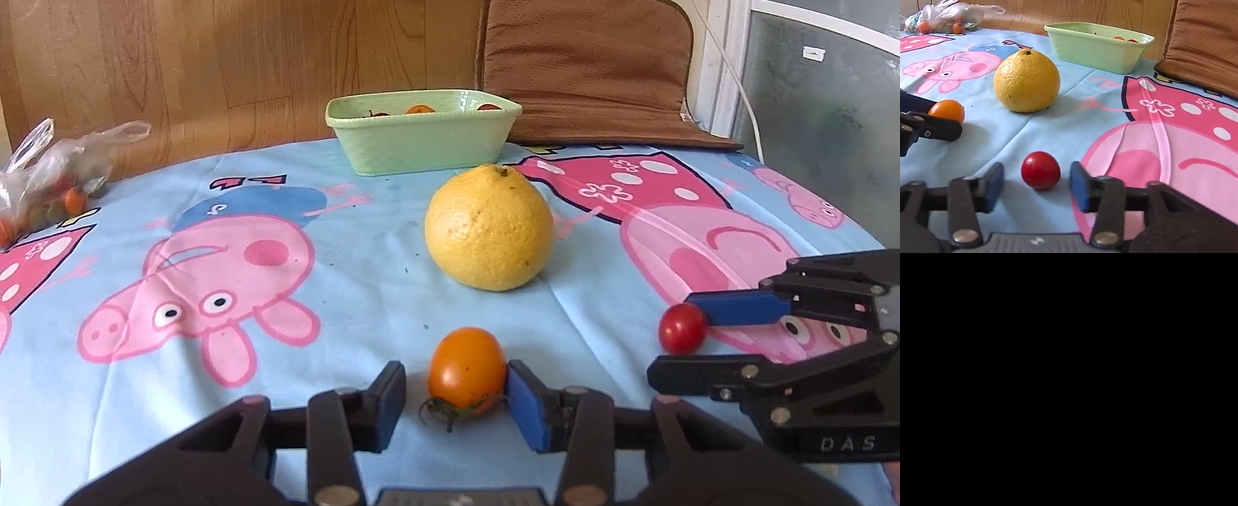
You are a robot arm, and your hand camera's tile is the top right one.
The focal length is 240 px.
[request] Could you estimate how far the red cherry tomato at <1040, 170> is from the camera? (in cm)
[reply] 14.1 centimeters
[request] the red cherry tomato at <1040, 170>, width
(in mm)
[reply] 26 millimeters
